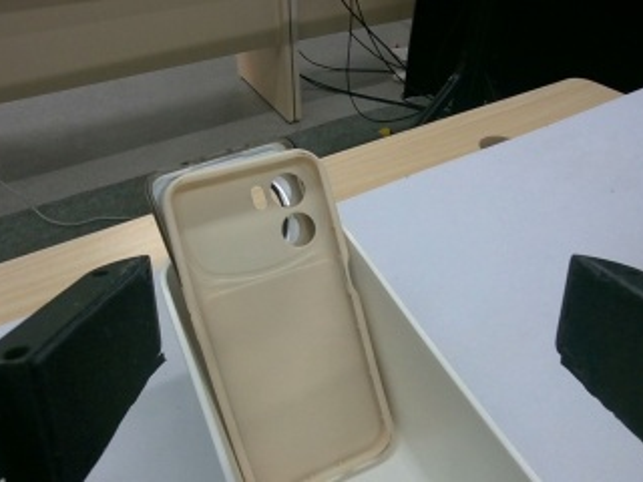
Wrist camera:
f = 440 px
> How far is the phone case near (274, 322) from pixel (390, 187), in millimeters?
235
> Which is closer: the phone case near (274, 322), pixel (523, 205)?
phone case near (274, 322)
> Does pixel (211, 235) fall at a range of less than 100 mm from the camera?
no
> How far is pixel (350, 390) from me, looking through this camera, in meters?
0.233
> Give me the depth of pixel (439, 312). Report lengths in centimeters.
31.1
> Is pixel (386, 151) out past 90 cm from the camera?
no
